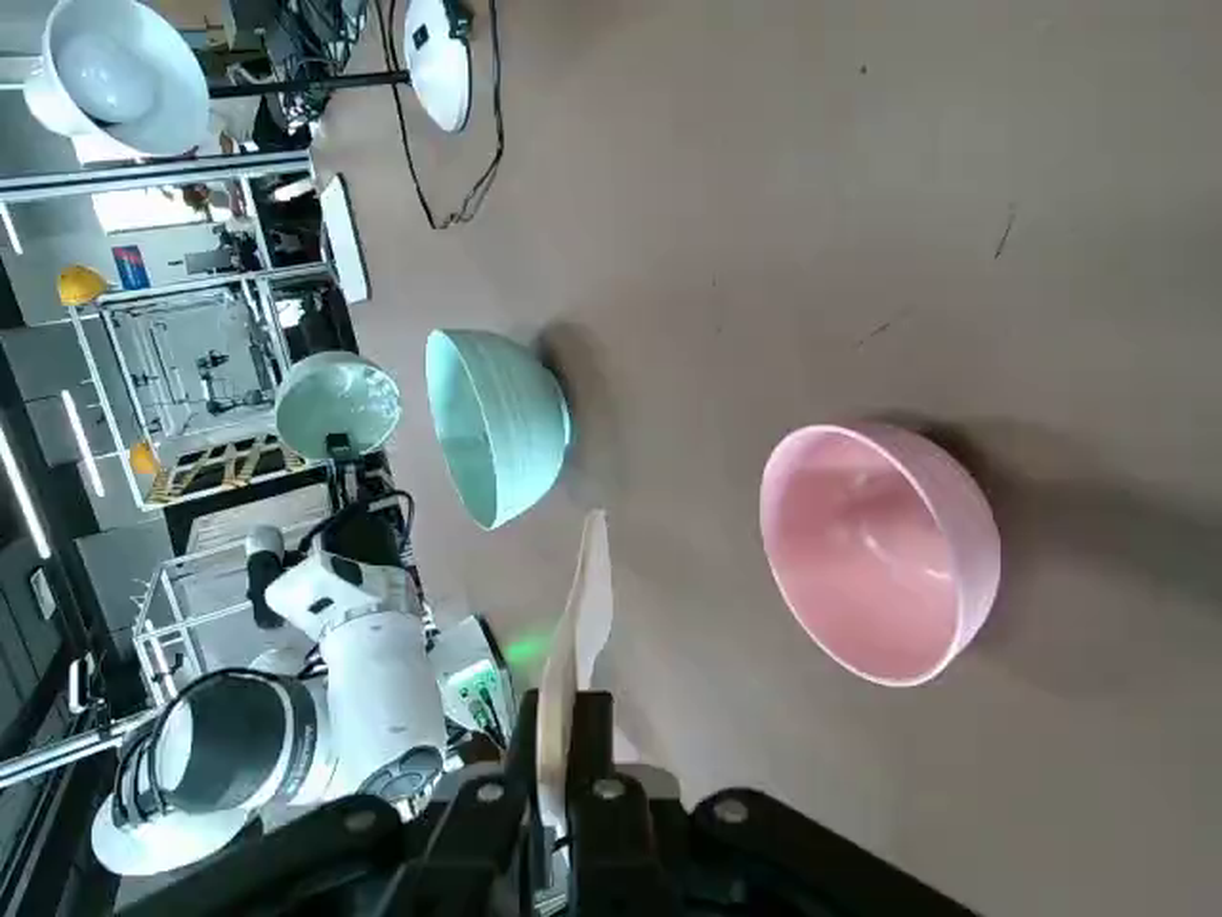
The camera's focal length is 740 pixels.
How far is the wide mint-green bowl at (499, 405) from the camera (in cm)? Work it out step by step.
Physical span: about 16.7 cm
Edge pixels: (473, 330), (530, 507)
Span in pixels = sqrt((530 - 473)^2 + (507 - 330)^2) = 186 px
Distance from the camera = focal length * physical span / span in pixels = 740 * 16.7 / 186 = 66.4 cm
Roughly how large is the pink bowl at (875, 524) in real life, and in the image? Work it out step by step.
Physical span: about 11.5 cm
Edge pixels: (779, 444), (972, 637)
Span in pixels = sqrt((972 - 779)^2 + (637 - 444)^2) = 273 px
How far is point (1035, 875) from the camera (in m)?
0.35
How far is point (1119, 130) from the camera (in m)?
0.24
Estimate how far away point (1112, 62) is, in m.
0.23
